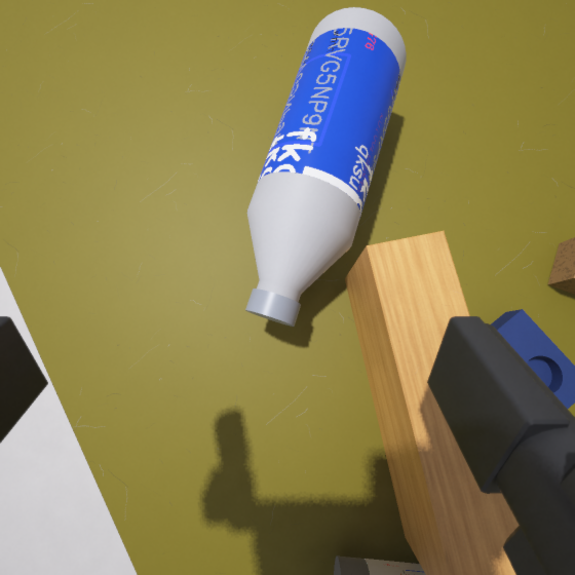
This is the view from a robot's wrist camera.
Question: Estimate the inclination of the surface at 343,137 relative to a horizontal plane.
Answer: approximately 19°

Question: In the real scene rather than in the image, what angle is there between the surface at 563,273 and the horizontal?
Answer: approximately 90°

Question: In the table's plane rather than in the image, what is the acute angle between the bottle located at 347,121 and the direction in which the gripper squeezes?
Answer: approximately 72°

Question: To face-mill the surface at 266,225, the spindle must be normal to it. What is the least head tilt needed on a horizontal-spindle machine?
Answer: approximately 47°

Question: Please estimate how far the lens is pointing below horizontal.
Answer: approximately 79°

